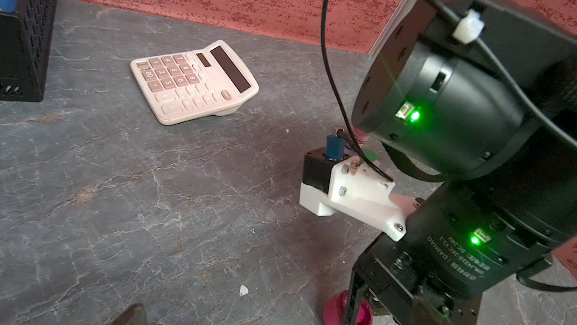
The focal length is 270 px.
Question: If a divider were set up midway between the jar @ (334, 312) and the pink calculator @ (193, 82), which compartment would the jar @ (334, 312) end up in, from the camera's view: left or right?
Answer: Right

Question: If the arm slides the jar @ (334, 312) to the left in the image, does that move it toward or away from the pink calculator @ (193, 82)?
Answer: Toward

